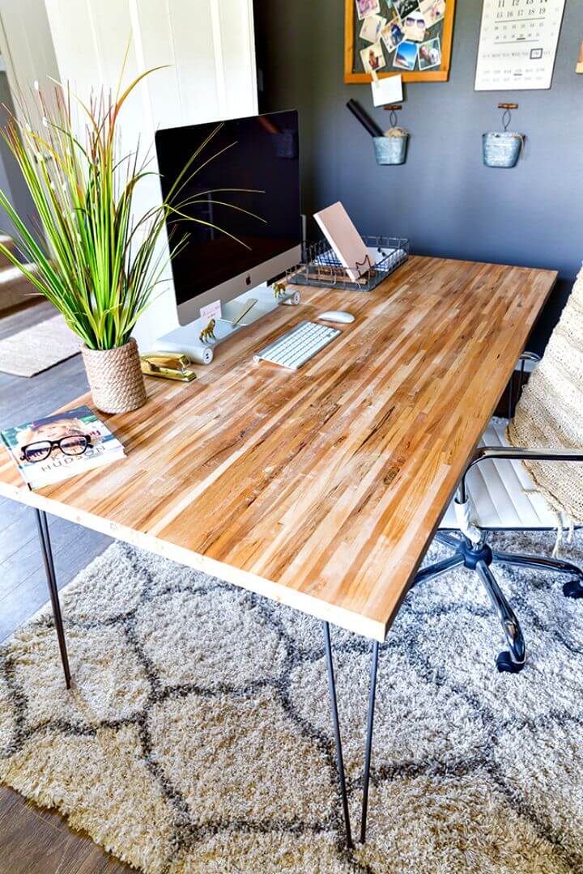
The range from the camera to the point at [180, 415] is 1.60 m.
The woven basket planter at [116, 378] is at a depth of 1.57 m.
The imac computer at [229, 212] appears at a camera distance of 1.88 m.
The white wireless keyboard at [298, 345] appears at a camera distance of 1.86 m.
In camera coordinates, the point at [128, 5] has a depth of 2.18 m.
Between the wire mesh basket at [338, 274] and the gold stapler at [168, 366], the object deeper in the scene is the wire mesh basket.
